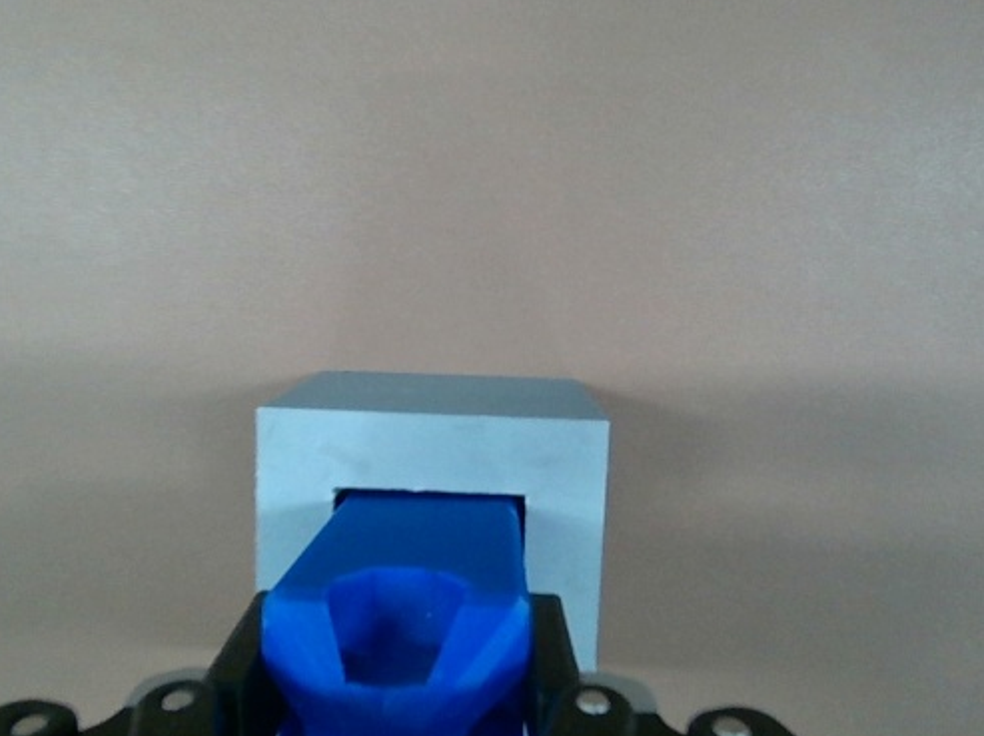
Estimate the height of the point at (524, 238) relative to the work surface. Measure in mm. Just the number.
0
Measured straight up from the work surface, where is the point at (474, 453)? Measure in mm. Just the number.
76
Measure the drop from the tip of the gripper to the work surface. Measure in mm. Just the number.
123
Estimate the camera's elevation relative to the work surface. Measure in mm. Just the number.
272
